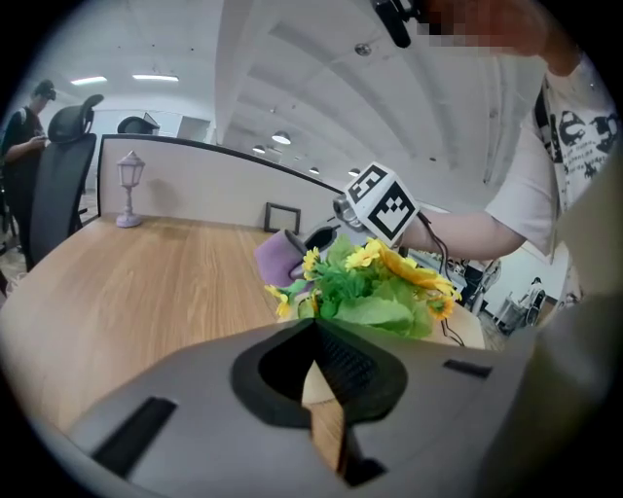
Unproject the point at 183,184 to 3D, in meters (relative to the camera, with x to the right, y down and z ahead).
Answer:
(-0.402, -0.197, 0.350)

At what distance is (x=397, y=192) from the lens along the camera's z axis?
13.4 cm

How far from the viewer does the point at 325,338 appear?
0.09 m

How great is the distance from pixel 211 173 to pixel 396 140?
17.360 ft

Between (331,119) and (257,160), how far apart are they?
4.78 meters

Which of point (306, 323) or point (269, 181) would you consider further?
point (269, 181)

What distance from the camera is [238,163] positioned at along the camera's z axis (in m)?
0.42

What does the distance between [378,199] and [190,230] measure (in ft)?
1.52

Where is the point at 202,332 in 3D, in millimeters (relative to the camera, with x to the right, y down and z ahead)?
(-130, 102, 136)

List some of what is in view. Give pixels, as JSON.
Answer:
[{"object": "little lamp ornament", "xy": [128, 185]}]

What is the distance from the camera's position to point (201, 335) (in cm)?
13.2

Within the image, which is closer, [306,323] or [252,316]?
[306,323]

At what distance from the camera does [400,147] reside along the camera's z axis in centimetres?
380.7

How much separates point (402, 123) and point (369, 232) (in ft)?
15.25

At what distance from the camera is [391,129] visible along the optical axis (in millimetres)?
3170

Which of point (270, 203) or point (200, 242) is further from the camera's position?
point (270, 203)

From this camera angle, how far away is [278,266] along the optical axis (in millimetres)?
204

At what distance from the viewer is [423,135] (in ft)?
9.08
